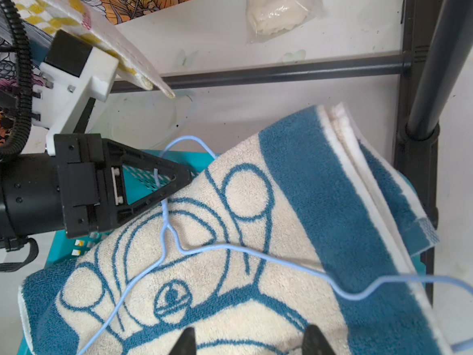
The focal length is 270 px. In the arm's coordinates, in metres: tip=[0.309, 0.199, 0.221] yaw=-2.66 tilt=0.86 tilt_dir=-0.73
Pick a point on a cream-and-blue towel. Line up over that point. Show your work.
Cream-and-blue towel: at (300, 195)
Going straight down, the gripper lands at: (310, 309)
Offset right in the image ≈ 0.001 m
Offset up in the image ≈ 0.073 m
Image right, in the arm's axes = (cos(yaw), sin(yaw)) = (cos(-2.66), sin(-2.66)) = (-0.886, -0.463)
Image up, in the arm's axes = (-sin(yaw), cos(yaw)) = (0.463, -0.886)
Move = offset right · image right + offset up · image up = 0.001 · (-0.886, -0.463) + 0.073 · (0.463, -0.886) = (0.033, -0.065) m
Goal = tip + move = (0.309, 0.199) + (0.033, -0.065) = (0.342, 0.134) m
Distance to move = √(0.033² + (-0.065)²) = 0.073 m
Lined up to begin with (within 0.02 m)? 0.073 ≥ 0.02, so no
